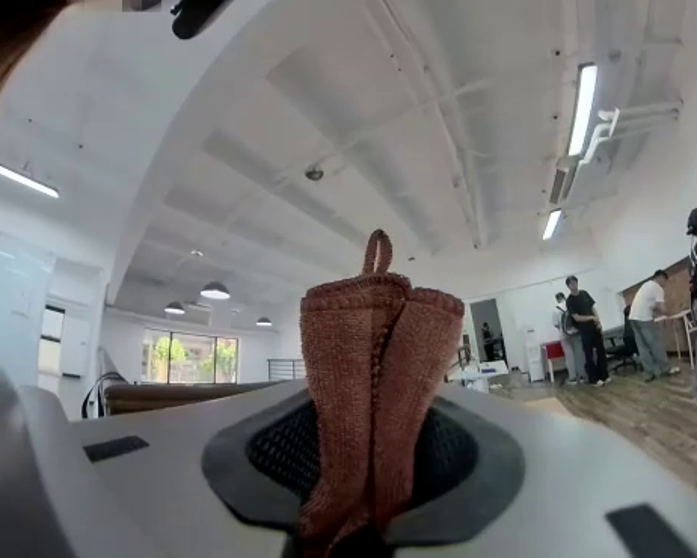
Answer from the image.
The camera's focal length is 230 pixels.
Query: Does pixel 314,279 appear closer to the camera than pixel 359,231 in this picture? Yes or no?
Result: no
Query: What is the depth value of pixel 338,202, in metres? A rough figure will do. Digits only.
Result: 4.3
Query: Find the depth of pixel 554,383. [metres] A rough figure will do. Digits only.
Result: 3.4
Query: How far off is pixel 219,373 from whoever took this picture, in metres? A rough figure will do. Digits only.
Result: 8.3
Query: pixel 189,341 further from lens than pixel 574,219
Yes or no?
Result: yes
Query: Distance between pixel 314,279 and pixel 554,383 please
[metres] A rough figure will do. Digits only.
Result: 7.4
